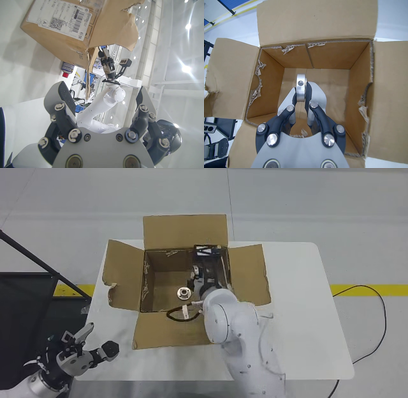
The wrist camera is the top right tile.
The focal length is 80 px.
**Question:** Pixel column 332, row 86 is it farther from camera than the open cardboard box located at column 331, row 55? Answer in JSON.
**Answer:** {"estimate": true}

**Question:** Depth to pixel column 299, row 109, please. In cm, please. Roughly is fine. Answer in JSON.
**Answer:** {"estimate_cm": 34}

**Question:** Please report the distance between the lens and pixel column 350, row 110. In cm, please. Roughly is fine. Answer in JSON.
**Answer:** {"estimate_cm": 24}

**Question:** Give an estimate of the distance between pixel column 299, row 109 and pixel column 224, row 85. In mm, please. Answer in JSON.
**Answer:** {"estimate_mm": 264}

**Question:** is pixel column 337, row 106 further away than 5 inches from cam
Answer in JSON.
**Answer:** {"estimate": true}

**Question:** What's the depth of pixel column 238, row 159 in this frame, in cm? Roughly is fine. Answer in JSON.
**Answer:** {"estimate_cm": 17}

